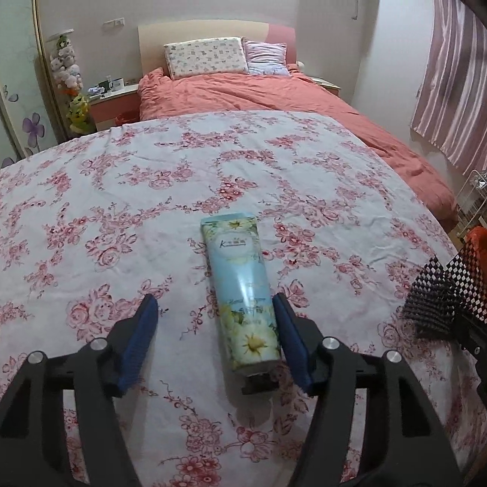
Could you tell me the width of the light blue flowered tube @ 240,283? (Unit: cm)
I'd say 2.7 cm.
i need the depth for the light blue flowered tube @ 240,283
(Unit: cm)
Roughly 11.5 cm from the viewpoint.
